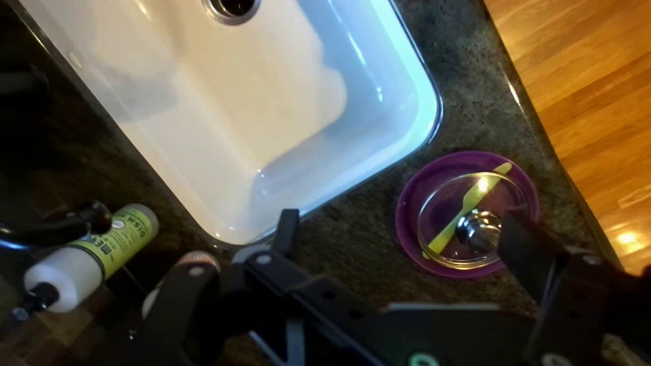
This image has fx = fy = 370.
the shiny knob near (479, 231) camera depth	48.1 cm
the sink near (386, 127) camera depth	60.8 cm
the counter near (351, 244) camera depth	55.1 cm
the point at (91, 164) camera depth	56.0 cm
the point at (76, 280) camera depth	41.2 cm
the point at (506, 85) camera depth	45.9 cm
